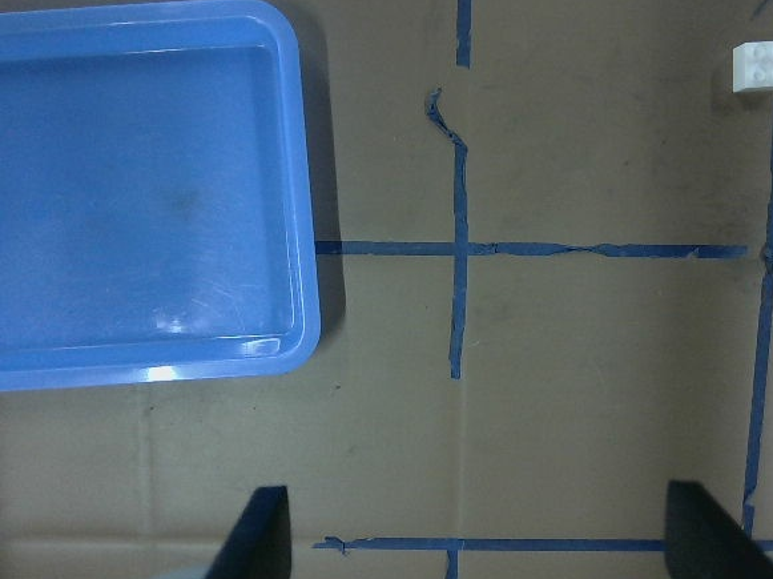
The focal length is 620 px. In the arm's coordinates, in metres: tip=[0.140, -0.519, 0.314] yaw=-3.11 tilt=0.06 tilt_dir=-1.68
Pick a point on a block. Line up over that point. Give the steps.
Block: at (761, 61)
Spot straight below the gripper: (442, 326)
Error right in the picture ≈ 0.228 m
Error up in the picture ≈ 0.189 m
Picture right, in the arm's axes = (cos(yaw), sin(yaw)) = (cos(-3.11), sin(-3.11)) = (-1.000, -0.032)
Picture up, in the arm's axes = (-sin(yaw), cos(yaw)) = (0.032, -1.000)
Move = error right × picture right + error up × picture up = 0.228 × (-1.000, -0.032) + 0.189 × (0.032, -1.000) = (-0.222, -0.196) m
Target = tip + move = (0.140, -0.519) + (-0.222, -0.196) = (-0.082, -0.715) m
Distance to move = √((-0.222)² + (-0.196)²) = 0.296 m
Already lined up (within 0.02 m)? 0.296 ≥ 0.02, so no
